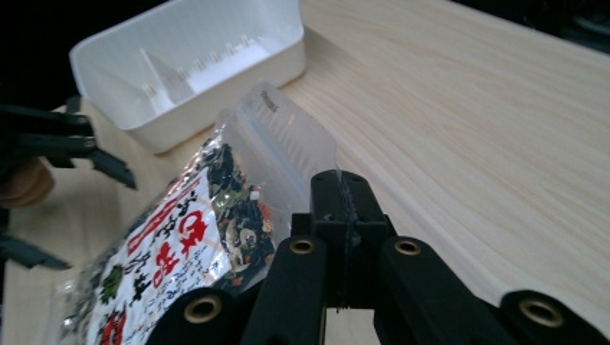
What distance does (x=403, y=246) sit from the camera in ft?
0.242

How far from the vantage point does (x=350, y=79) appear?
0.359 meters

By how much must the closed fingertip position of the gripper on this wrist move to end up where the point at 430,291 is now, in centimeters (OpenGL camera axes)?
(1.5, -1.6, 5.4)

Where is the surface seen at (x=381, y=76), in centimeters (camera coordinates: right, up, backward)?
(8.7, 10.7, -35.1)

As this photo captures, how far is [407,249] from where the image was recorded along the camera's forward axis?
0.073m

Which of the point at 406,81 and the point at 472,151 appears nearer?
the point at 472,151

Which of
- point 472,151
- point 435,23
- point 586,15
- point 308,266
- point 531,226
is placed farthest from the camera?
point 586,15

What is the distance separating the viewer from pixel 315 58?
0.400m

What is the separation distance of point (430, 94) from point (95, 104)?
0.334m

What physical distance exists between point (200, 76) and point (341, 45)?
0.638 ft

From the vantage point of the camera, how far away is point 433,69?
340mm

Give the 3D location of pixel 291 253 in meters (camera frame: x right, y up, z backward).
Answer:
(-0.003, -0.018, -0.070)

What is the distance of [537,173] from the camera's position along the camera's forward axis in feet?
0.799

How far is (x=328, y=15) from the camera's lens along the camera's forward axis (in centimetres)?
45.9

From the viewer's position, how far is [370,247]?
7.9cm

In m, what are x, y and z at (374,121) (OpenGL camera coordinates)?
(0.070, 0.051, -0.312)

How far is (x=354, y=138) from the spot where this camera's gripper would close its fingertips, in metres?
0.200

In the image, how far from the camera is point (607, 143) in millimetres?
246

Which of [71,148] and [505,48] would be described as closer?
[71,148]

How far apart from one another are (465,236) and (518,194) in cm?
5.6

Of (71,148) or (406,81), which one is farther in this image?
(406,81)

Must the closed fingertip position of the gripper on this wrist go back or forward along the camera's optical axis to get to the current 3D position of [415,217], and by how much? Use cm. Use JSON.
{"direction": "forward", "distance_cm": 13.1}

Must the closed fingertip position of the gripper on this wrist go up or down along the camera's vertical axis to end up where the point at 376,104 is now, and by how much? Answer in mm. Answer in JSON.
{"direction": "up", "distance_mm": 78}

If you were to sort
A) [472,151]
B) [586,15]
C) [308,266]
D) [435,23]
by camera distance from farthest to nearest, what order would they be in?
[586,15], [435,23], [472,151], [308,266]

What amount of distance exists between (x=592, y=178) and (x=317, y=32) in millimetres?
348

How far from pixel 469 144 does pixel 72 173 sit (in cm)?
43.0
